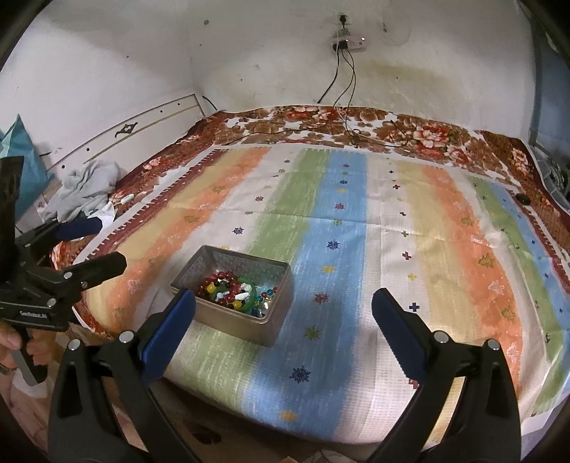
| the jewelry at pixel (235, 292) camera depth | 30.3 centimetres. |
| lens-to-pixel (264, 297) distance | 30.9 centimetres. |
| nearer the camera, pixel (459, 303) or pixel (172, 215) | Pixel (459, 303). |
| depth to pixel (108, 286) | 32.0 centimetres. |
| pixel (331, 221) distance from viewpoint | 43.4 centimetres. |
